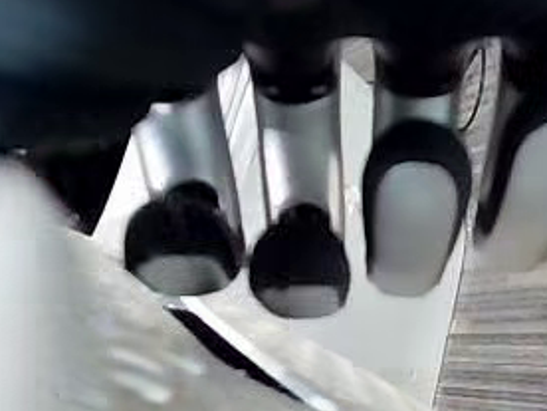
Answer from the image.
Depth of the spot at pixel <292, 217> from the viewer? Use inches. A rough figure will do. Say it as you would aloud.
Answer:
five inches
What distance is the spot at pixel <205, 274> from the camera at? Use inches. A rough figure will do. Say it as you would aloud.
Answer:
five inches
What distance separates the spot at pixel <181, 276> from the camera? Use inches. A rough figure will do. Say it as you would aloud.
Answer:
five inches
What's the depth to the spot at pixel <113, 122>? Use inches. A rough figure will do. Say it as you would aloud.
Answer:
three inches
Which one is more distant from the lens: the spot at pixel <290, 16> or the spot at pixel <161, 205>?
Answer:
the spot at pixel <161, 205>
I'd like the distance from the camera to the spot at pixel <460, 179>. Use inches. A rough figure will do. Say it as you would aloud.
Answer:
four inches
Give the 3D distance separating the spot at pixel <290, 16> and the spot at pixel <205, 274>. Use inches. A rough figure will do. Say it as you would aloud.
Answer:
three inches
